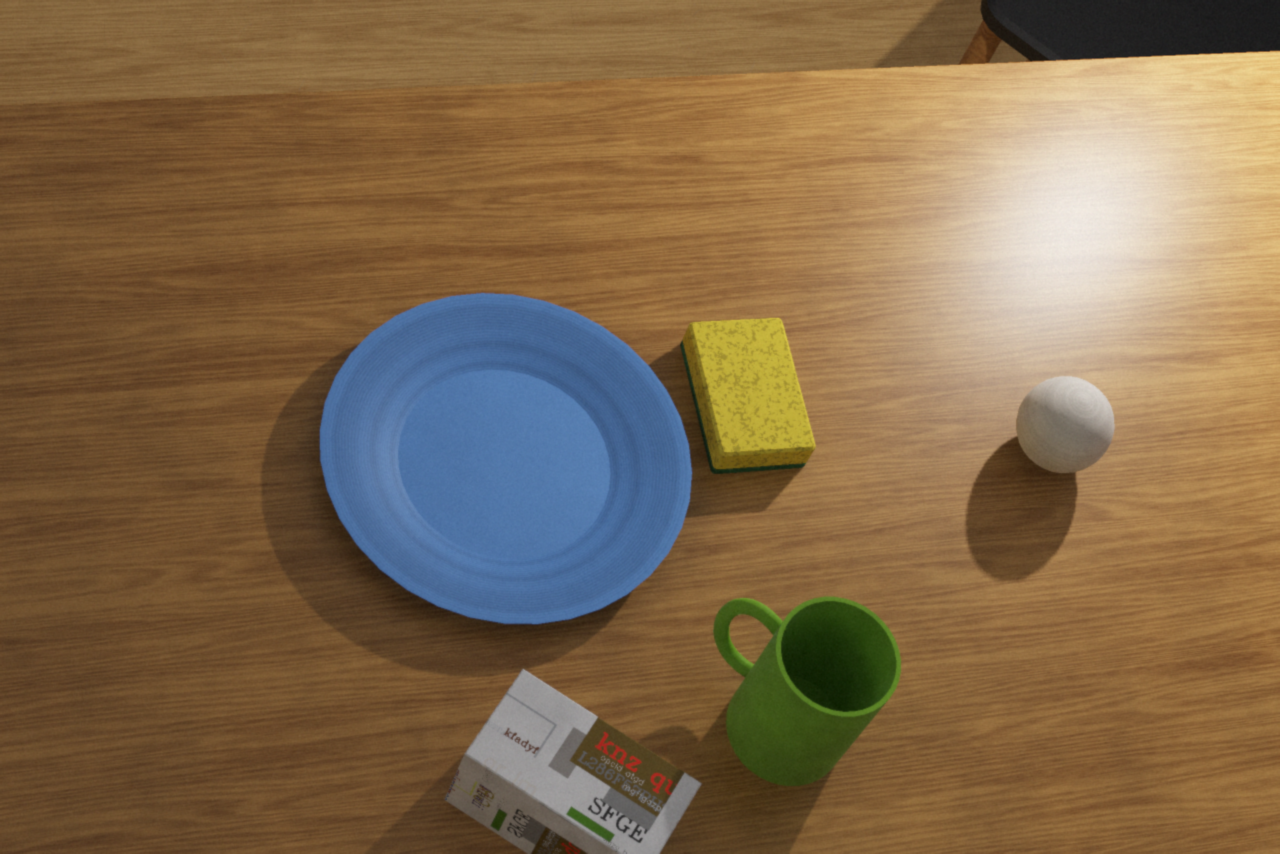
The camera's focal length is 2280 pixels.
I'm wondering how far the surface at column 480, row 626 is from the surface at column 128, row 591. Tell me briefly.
They're about 22 cm apart.
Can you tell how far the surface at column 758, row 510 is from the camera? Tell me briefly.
Close to 152 cm.
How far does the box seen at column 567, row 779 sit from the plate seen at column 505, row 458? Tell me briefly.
About 26 cm, straight-line.
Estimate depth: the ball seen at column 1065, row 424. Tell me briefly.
The ball seen at column 1065, row 424 sits about 154 cm away.
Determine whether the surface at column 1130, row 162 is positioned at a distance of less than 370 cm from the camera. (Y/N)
Y
